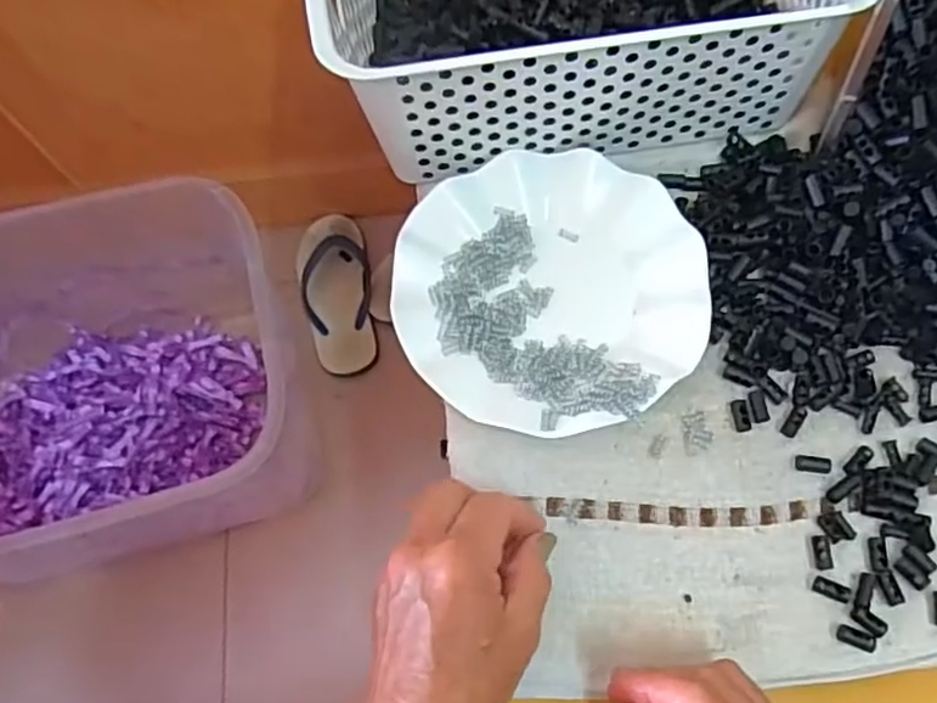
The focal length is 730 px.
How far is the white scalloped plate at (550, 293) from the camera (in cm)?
44.3
